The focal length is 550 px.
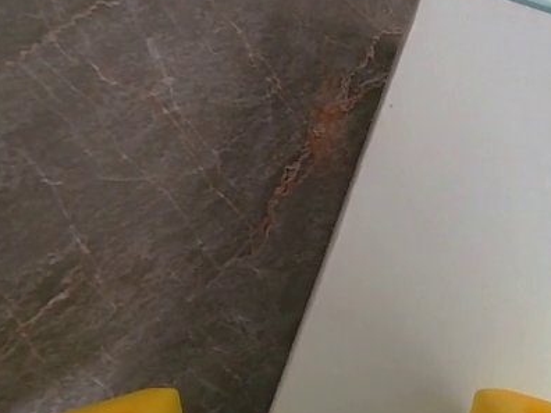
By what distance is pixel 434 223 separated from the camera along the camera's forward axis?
10.3 centimetres

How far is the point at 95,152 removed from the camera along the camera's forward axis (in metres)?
0.108

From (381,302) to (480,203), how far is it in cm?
2.8

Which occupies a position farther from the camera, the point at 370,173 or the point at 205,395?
the point at 205,395

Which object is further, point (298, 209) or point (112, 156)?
point (298, 209)

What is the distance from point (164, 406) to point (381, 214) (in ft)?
0.164

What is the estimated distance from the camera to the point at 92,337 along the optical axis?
10.9 centimetres

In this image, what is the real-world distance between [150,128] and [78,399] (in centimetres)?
5.5

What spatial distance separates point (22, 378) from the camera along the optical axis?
0.103m

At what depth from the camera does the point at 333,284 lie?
98 mm

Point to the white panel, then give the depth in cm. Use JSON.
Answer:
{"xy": [548, 224], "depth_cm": 10.7}

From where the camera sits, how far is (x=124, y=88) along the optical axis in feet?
0.361

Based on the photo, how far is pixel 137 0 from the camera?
11.0 cm

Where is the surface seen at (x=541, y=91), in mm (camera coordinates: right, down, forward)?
(55, -24, 109)

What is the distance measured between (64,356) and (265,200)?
53 millimetres

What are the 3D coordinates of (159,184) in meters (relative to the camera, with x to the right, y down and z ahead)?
(-0.024, -0.005, 0.115)

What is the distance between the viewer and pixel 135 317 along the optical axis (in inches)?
4.46
